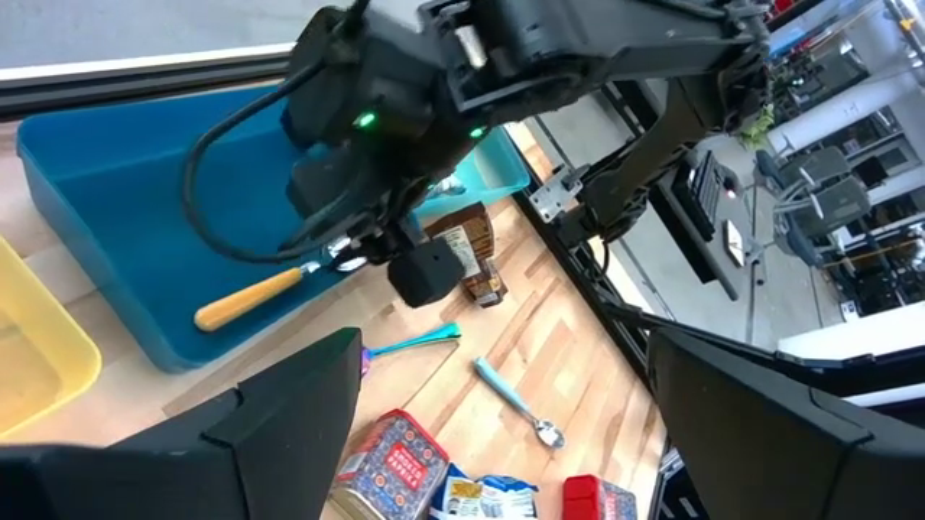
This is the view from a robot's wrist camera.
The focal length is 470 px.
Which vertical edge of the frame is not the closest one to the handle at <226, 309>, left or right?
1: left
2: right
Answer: 2: right
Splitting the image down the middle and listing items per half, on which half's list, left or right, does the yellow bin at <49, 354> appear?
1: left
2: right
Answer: 1: left
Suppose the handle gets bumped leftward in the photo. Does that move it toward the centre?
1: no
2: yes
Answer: 1: no
